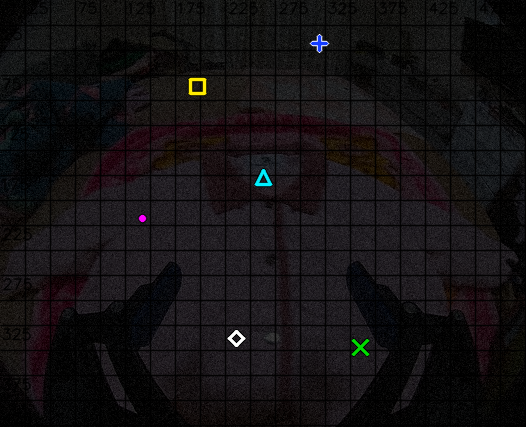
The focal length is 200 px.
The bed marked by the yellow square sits 0.921 meters from the camera.
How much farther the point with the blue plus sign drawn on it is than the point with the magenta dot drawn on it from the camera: 1.539 meters.
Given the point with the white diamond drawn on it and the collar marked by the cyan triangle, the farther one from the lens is the collar marked by the cyan triangle.
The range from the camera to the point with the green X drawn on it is 0.169 meters.
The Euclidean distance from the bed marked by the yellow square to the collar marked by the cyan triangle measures 0.909 meters.
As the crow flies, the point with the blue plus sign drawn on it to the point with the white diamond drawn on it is 2.851 meters.
